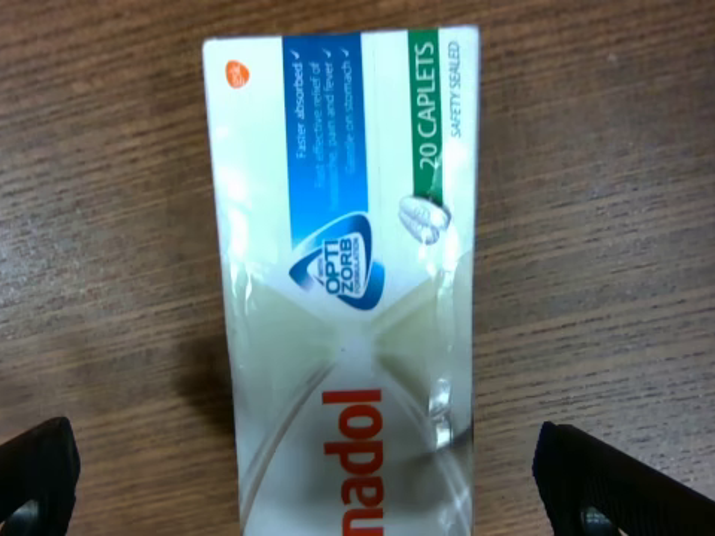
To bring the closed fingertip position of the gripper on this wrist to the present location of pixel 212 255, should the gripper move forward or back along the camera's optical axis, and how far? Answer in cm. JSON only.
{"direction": "forward", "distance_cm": 2.2}

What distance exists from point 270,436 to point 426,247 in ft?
0.157

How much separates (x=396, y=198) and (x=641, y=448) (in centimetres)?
10.3

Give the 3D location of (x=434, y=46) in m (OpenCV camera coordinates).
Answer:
(0.014, -0.040, 0.087)

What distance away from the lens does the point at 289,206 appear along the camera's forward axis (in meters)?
0.088

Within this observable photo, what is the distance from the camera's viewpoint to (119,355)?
11.9 centimetres

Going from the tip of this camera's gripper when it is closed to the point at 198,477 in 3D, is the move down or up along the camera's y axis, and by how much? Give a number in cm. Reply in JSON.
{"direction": "down", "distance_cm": 2.1}

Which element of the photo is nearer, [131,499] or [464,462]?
[464,462]

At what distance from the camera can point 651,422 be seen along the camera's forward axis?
135mm

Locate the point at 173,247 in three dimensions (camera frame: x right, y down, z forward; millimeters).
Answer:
(-46, -5, 116)

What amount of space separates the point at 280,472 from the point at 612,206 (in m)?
0.101

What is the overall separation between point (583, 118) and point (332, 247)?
0.244ft

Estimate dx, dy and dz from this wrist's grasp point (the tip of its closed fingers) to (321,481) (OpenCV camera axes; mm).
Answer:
(1, 8, 1)

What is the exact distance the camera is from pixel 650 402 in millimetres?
134

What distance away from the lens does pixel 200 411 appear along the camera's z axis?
12.3 centimetres

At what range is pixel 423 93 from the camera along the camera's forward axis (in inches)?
3.46

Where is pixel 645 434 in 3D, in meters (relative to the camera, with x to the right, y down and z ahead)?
(0.077, 0.045, 0.135)

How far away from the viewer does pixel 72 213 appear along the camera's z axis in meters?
0.113

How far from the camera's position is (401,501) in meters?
0.098

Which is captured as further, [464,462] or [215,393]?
[215,393]

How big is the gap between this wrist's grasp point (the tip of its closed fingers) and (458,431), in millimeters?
28

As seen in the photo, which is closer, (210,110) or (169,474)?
(210,110)

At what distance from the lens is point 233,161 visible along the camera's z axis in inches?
3.43

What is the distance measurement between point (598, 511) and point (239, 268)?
73mm

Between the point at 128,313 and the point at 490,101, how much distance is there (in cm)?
10.3
